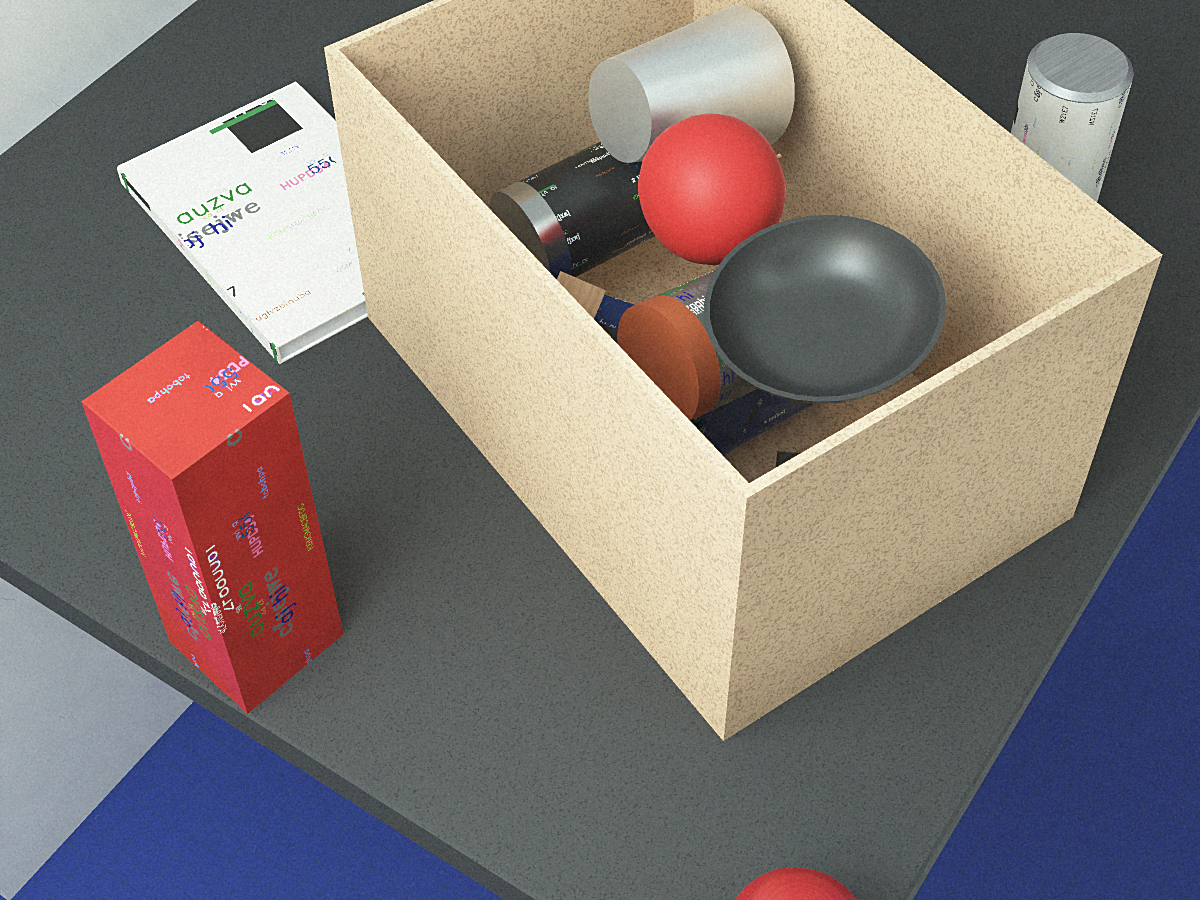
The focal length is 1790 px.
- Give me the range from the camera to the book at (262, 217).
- Around 119.5 cm.
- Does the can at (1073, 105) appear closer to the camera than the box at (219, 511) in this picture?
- No.
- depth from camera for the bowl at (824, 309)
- Around 94.1 cm.
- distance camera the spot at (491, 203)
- Around 107.9 cm.
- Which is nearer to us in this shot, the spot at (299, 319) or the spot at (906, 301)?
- The spot at (906, 301).
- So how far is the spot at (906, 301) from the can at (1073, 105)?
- Around 26.5 cm.
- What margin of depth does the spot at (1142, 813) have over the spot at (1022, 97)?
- Around 68.3 cm.
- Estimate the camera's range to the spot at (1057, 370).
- Around 90.1 cm.
